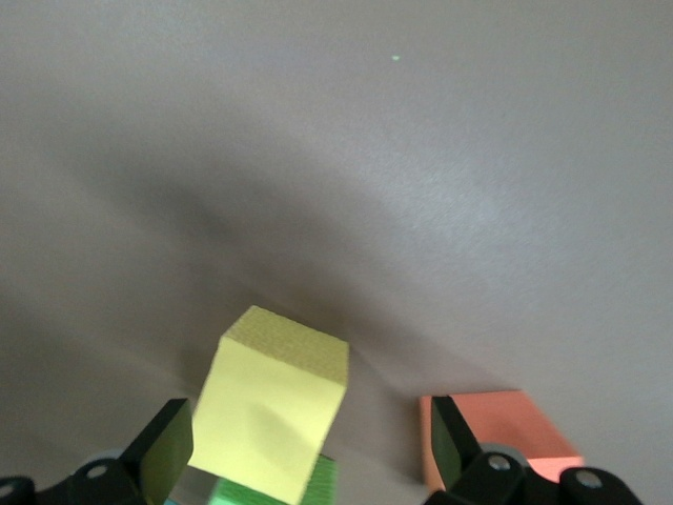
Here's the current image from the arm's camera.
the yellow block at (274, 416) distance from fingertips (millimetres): 17
